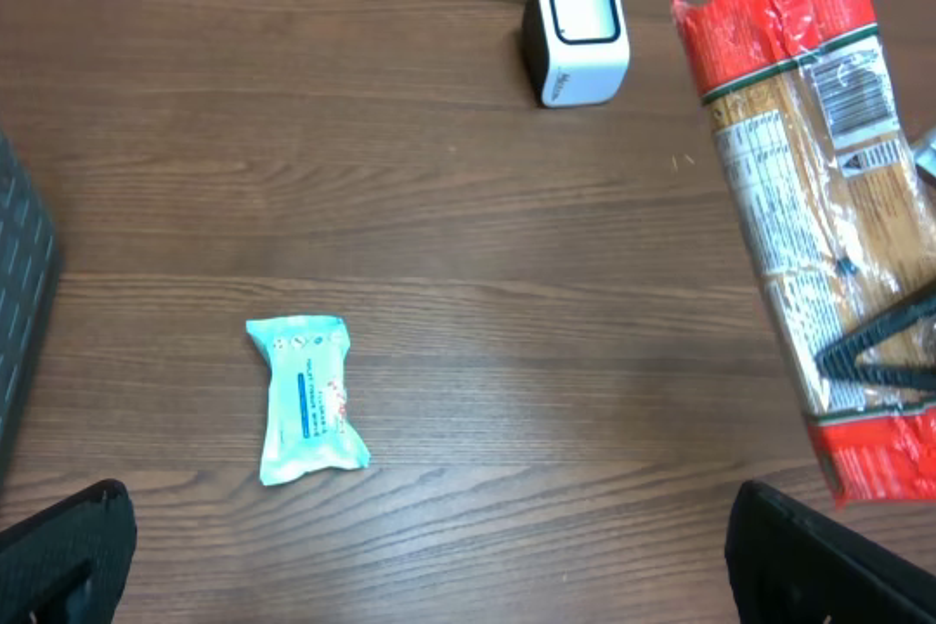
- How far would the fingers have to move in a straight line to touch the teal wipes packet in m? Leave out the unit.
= 0.32
